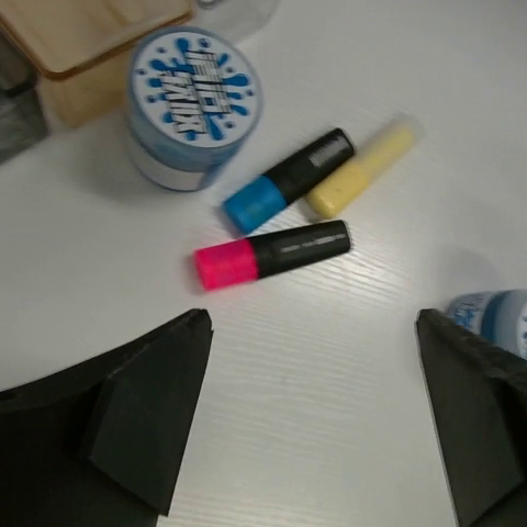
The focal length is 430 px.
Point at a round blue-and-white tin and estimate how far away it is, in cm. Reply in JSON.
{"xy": [195, 98], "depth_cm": 20.2}
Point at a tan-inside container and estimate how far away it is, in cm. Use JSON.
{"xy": [88, 24], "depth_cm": 24.9}
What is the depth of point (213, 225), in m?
0.27
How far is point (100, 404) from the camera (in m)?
0.08
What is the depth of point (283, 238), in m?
0.27
